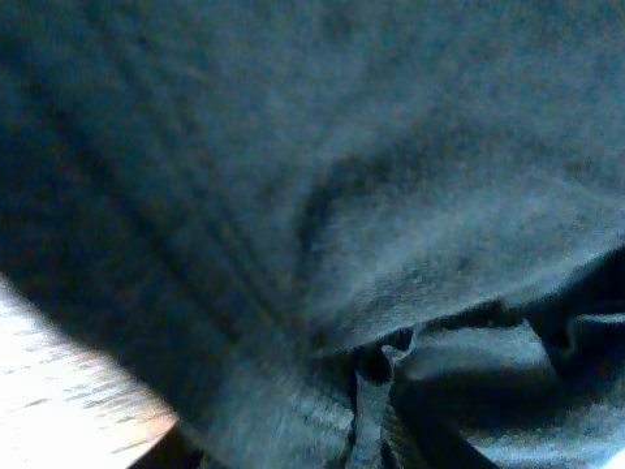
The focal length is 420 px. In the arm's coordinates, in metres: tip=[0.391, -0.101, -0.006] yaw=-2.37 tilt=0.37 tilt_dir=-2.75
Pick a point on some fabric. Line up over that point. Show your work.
Fabric: pixel (267, 181)
Where the gripper would land: (311, 384)
Gap right in the picture ≈ -0.006 m
Gap up in the picture ≈ 0.047 m
Picture right, in the arm's axes = (cos(yaw), sin(yaw)) = (cos(-2.37), sin(-2.37)) = (-0.717, -0.697)
Picture up, in the arm's axes = (-sin(yaw), cos(yaw)) = (0.697, -0.717)
Move = gap right × picture right + gap up × picture up = -0.006 × (-0.717, -0.697) + 0.047 × (0.697, -0.717) = (0.037, -0.030) m
New position = tip + move = (0.391, -0.101) + (0.037, -0.030) = (0.428, -0.131) m
Length of the move = √(0.037² + (-0.030)²) = 0.048 m
Lined up before moving (within 0.02 m)? 0.048 ≥ 0.02, so no
